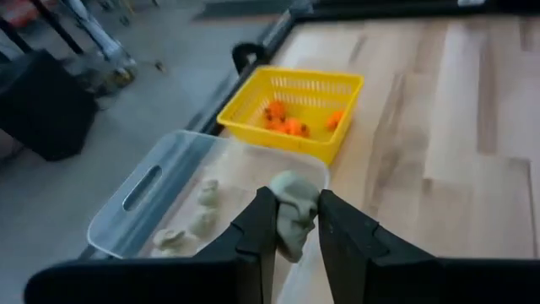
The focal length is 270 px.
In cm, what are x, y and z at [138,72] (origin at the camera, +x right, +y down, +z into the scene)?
(-132.1, -81.3, 268.4)

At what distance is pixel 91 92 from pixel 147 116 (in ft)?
2.926

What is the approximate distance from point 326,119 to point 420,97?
12.3 cm

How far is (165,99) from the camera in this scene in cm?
222.0

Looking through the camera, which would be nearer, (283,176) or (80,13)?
(283,176)

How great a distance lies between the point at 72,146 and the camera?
6.496ft

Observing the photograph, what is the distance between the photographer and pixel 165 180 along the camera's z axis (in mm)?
317

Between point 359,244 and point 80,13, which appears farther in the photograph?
point 80,13

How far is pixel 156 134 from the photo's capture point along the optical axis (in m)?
1.947

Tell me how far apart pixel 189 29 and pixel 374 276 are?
339.0 centimetres

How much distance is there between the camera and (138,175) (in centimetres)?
28.4

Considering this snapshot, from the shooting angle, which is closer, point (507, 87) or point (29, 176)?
point (507, 87)

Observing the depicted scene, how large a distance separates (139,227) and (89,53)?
3749mm

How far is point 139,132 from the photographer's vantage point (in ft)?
6.629

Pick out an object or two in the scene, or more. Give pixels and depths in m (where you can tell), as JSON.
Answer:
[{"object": "clear bin", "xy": [143, 187]}, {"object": "grey-tan trinket", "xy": [293, 221], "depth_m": 0.099}, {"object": "yellow bin", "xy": [312, 85], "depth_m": 0.360}]

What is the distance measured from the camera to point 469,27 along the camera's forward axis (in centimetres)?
40.9

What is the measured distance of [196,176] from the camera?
362 millimetres

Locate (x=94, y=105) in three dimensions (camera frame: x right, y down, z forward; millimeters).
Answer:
(-1569, -429, 2394)
